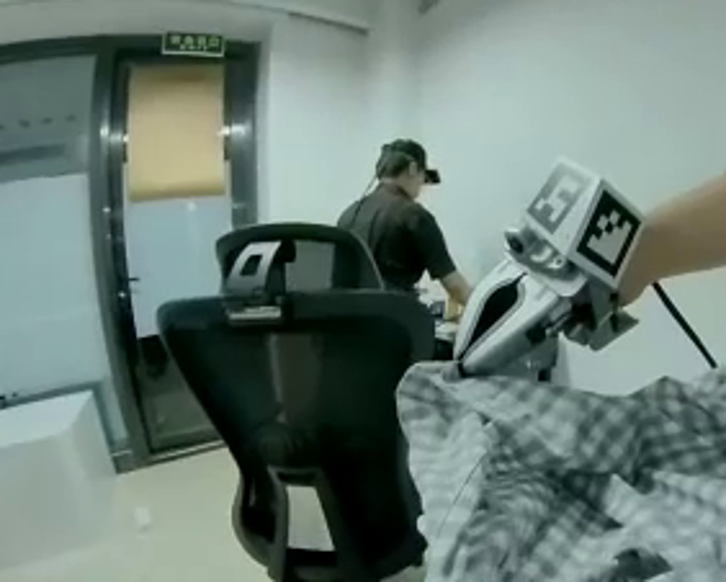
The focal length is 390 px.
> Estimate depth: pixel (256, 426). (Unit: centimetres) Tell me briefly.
The range from the camera to pixel (256, 426) is 78.9 centimetres.
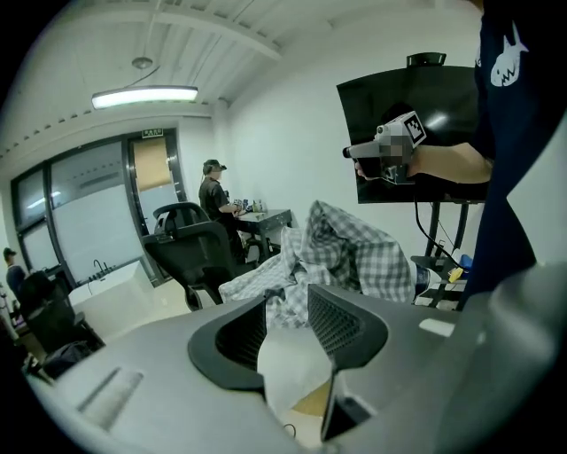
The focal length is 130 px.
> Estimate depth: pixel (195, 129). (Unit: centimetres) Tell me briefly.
The range from the camera to pixel (195, 129) is 176.9 centimetres.
